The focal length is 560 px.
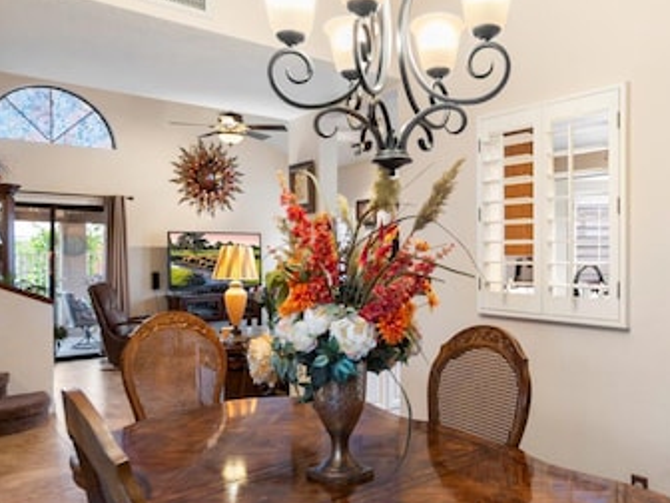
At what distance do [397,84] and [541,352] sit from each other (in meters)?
2.02

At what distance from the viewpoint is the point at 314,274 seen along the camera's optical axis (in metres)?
1.49

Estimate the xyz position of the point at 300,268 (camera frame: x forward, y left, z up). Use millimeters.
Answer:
(1514, 83, -45)

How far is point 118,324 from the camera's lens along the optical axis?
6841 millimetres

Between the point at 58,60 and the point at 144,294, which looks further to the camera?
the point at 144,294

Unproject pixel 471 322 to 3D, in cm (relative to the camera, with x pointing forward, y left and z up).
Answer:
(306, -77, -39)

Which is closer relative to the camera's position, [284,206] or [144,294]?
[284,206]

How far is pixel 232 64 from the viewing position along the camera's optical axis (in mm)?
3777

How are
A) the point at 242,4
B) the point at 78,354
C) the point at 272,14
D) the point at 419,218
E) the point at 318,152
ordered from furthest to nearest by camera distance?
1. the point at 78,354
2. the point at 318,152
3. the point at 242,4
4. the point at 272,14
5. the point at 419,218

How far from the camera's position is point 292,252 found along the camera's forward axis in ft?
5.03

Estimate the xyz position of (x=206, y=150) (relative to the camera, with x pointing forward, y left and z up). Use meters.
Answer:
(8.90, 1.88, 1.52)

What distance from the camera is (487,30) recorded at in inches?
66.9

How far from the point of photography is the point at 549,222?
260 cm

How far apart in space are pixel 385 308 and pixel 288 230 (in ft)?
1.08

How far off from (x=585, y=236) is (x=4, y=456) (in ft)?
13.3

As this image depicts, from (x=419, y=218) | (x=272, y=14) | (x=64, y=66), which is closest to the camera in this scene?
(x=419, y=218)

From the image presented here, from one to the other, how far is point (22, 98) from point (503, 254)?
7962 mm

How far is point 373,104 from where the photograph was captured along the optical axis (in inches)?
76.2

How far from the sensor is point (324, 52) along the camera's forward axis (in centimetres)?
355

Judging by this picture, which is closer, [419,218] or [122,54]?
[419,218]

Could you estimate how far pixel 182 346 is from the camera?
8.49ft

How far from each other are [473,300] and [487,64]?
1.29 metres

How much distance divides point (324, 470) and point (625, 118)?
1875mm
